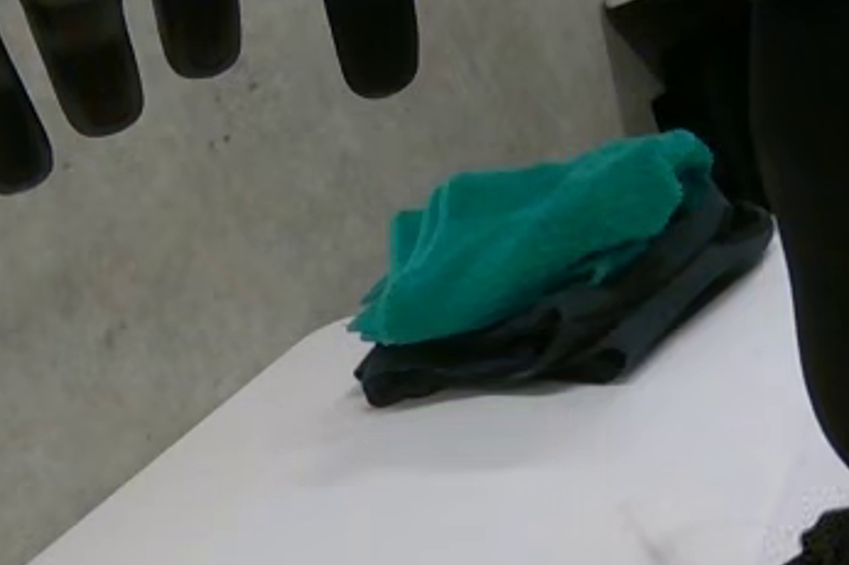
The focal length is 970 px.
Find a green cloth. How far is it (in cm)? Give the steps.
Location: (499, 239)
Endpoints: (380, 281), (708, 171)
Apparent span = sqrt((708 - 380)^2 + (281 - 171)^2) = 346 px
Real span: about 22.8 cm
Distance = focal length * real span / apparent span = 970 * 22.8 / 346 = 63.9 cm
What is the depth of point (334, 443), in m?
0.665
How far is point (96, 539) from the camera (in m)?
0.703
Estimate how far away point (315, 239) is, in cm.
102.2
